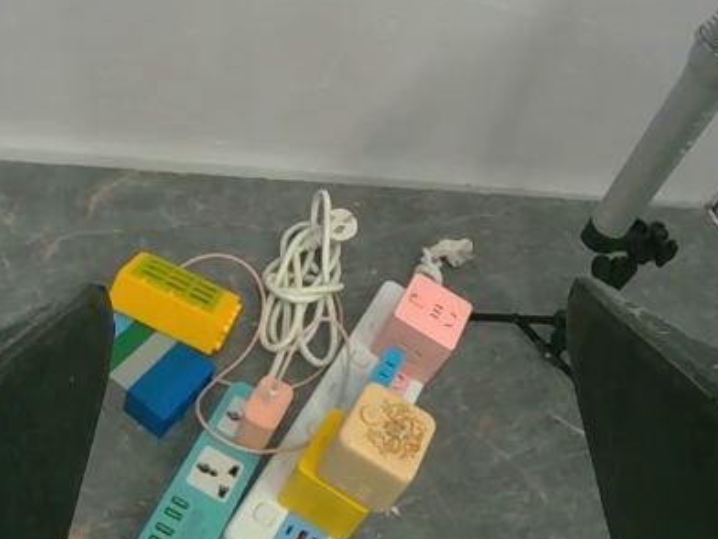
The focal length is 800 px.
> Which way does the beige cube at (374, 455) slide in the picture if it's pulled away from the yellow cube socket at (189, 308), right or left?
right
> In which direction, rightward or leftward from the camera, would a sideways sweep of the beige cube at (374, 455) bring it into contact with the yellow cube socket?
leftward
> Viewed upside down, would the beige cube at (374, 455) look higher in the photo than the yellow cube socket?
yes
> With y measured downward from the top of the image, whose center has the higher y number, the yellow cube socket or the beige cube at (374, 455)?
the beige cube
